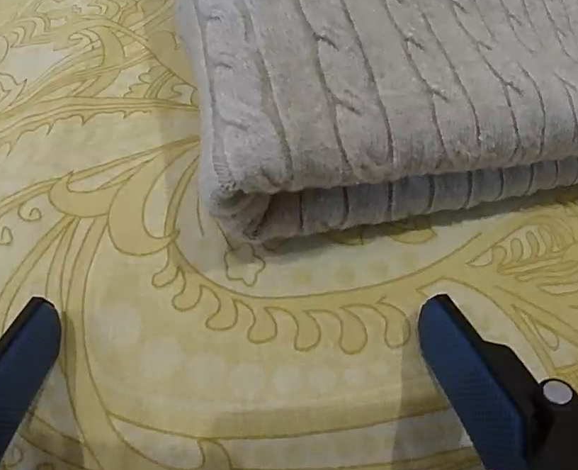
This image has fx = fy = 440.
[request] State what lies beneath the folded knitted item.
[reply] The folded knitted item is on top of a yellow patterned fabric.
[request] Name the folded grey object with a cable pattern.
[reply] a knitted blanket or sweater
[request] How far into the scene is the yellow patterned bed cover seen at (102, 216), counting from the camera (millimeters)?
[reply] 126
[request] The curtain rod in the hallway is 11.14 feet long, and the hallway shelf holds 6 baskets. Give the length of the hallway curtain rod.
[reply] 11.14 feet
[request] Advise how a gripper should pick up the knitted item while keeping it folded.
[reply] grip all the folded layers together, gently
